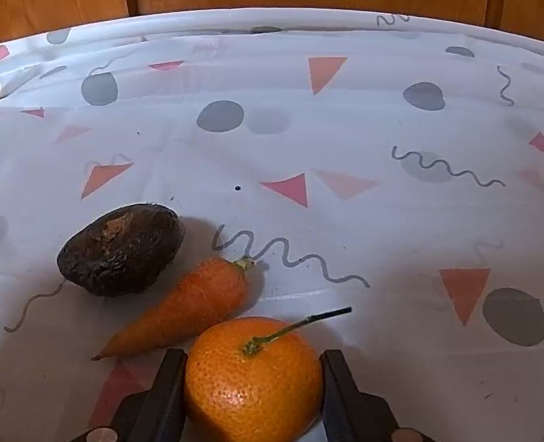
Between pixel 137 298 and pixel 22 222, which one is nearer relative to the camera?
pixel 137 298

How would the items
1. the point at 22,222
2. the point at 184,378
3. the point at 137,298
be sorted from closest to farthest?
the point at 184,378
the point at 137,298
the point at 22,222

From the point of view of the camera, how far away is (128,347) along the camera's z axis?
0.125 m

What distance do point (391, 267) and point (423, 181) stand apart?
0.218 ft

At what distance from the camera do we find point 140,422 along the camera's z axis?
0.255ft

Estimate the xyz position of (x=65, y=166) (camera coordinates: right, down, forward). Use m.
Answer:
(-0.121, -0.034, 0.219)

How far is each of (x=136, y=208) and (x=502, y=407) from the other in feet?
0.491

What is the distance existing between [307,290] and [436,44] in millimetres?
303

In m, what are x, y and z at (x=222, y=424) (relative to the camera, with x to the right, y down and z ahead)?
(-0.012, 0.049, 0.090)

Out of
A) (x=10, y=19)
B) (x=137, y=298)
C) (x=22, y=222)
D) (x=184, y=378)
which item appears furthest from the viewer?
(x=10, y=19)

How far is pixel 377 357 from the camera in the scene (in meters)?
0.127

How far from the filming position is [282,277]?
0.154 meters

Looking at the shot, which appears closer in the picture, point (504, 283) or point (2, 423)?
point (2, 423)

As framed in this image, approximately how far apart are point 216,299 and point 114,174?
0.380 feet

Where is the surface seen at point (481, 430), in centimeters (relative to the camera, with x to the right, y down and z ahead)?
(6.6, 6.3, 10.3)

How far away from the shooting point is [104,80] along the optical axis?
267 mm

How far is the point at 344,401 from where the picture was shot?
8.8cm

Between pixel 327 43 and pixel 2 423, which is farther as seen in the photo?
pixel 327 43

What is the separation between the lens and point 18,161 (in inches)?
8.85

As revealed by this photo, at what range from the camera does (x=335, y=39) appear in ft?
1.088

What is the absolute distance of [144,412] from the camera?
8.2 centimetres

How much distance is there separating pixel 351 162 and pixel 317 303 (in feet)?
0.316

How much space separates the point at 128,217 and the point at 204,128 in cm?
11.2
